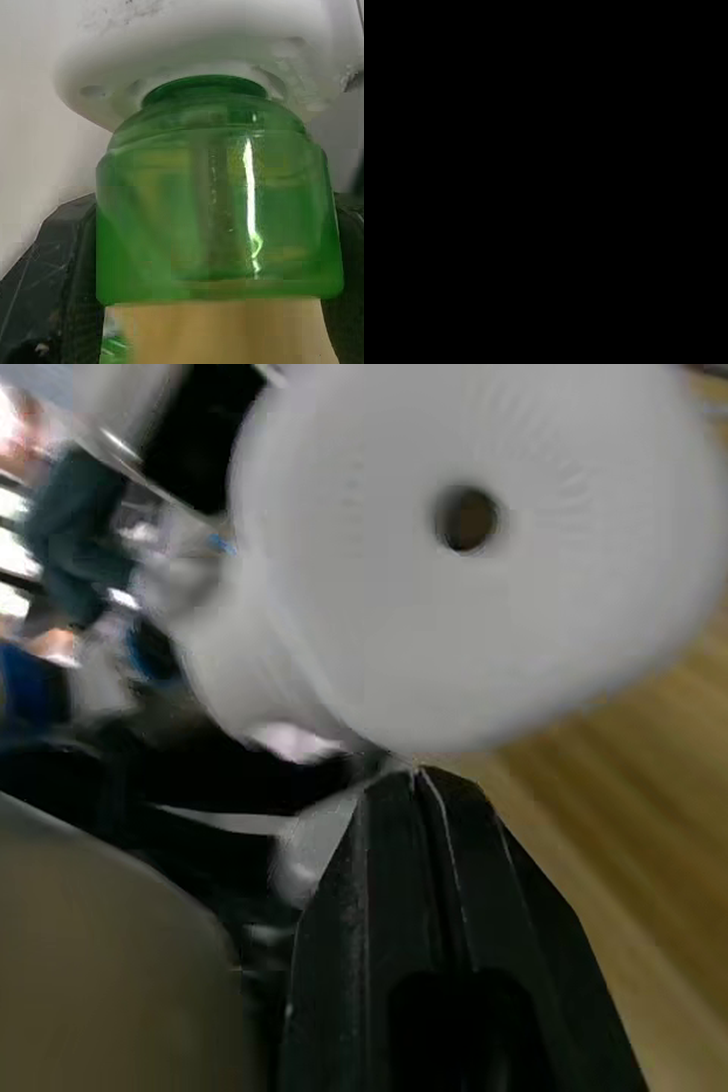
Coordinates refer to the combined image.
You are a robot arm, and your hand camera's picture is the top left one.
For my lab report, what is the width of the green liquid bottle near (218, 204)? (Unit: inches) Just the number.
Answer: 1.5
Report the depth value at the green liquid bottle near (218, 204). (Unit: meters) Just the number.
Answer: 0.066
